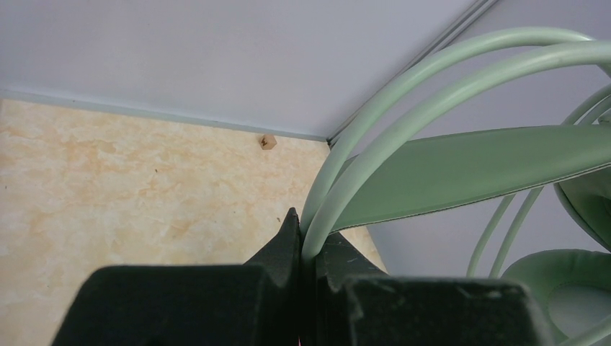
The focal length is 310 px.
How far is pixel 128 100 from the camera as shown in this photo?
62.6cm

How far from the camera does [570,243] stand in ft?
2.078

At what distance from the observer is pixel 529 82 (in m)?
0.690

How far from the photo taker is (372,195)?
0.352 ft

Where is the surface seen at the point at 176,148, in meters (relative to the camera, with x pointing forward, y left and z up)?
(0.648, 0.281, 0.051)

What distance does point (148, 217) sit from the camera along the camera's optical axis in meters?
0.534

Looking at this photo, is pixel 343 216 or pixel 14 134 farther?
pixel 14 134

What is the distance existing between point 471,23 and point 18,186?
0.973 m

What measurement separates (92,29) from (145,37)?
74 millimetres

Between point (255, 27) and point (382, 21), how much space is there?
0.301 m

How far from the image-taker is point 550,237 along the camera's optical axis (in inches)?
25.85

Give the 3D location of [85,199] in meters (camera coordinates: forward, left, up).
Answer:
(0.487, 0.356, -0.041)

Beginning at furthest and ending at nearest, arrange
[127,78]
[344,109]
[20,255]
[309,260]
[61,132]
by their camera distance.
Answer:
[344,109] > [127,78] > [61,132] > [20,255] > [309,260]

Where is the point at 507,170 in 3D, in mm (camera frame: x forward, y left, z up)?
(103, -66, 1)

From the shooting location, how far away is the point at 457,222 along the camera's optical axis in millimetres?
796

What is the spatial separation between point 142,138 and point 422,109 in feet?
2.105

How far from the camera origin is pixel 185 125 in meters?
0.698

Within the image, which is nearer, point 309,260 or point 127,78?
point 309,260

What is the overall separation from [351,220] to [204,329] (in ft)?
0.244

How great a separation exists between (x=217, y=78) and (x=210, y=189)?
23.8 centimetres

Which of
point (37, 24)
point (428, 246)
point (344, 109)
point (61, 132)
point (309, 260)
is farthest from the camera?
point (344, 109)

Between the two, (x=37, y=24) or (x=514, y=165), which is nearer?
(x=514, y=165)

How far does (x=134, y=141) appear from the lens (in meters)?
0.596
